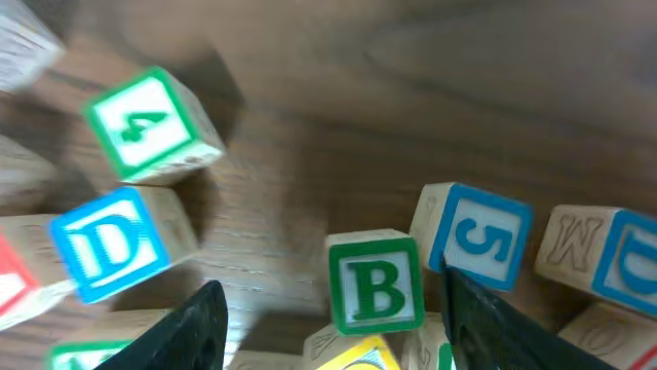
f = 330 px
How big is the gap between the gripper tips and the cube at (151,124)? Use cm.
Straight-line range from the fingertips to the cube at (151,124): 8.1 cm.
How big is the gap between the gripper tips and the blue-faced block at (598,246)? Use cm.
Straight-line range from the fingertips to the blue-faced block at (598,246): 9.7 cm.
